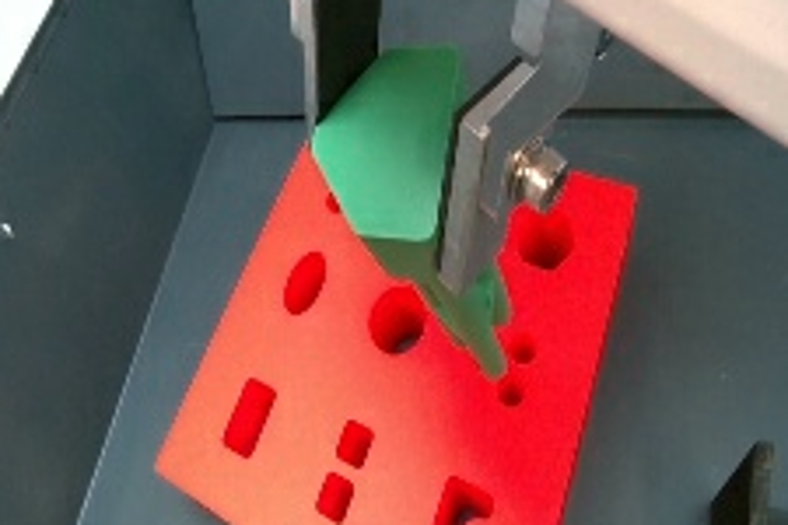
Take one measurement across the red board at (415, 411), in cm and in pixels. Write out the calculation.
Actual size ≈ 23.0 cm
Edges: (206, 359), (576, 452)
Size in pixels = √((576 - 206)² + (452 - 359)²) = 382 px
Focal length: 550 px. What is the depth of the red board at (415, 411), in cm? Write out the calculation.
Distance from the camera = focal length × actual size / size in pixels = 550 × 23.0 / 382 = 33.1 cm
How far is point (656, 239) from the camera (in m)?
0.362
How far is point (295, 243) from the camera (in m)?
0.380
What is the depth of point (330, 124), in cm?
13.9
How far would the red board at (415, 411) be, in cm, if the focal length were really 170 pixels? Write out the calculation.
Distance from the camera = focal length × actual size / size in pixels = 170 × 23.0 / 382 = 10.2 cm
